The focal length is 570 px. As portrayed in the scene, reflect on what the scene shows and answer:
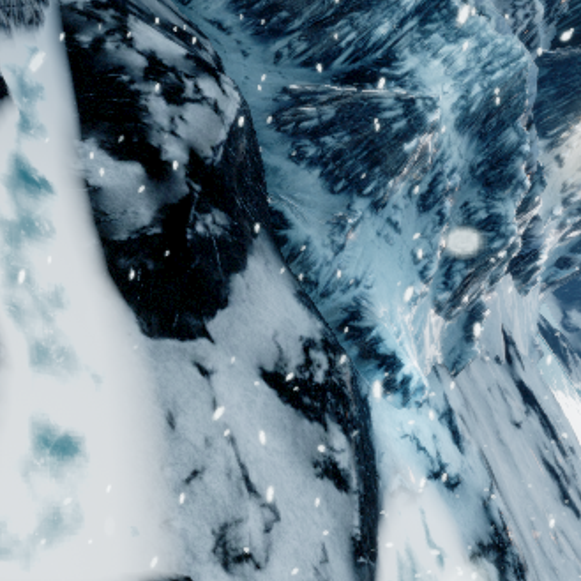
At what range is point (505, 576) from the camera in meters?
12.3

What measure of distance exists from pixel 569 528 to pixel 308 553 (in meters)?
15.8

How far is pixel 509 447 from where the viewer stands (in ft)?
58.3

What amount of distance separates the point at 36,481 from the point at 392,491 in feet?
23.2

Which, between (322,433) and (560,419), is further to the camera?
(560,419)

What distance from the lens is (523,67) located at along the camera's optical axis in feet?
47.8

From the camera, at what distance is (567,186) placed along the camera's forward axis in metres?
28.5

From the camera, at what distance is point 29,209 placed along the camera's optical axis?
607 centimetres

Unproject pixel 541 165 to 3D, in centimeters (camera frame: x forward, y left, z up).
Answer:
(1765, -679, 351)

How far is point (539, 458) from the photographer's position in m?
20.1

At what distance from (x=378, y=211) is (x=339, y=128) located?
1.98m

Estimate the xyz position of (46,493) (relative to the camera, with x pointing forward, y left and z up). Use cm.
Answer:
(469, 218, -182)

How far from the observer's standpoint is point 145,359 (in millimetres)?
6244

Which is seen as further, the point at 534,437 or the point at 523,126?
the point at 534,437

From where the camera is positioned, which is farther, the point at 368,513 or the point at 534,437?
the point at 534,437

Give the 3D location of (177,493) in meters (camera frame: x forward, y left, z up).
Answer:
(5.68, 1.19, -2.10)

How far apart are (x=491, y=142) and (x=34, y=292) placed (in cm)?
1280

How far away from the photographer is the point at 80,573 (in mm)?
4585

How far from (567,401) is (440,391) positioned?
90.9ft

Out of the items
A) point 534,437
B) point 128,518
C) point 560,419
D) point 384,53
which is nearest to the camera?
point 128,518

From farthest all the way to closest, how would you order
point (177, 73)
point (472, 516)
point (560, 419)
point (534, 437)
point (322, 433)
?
point (560, 419) > point (534, 437) > point (472, 516) > point (177, 73) > point (322, 433)

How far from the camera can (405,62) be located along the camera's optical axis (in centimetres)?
1380

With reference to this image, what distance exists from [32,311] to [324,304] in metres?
6.40
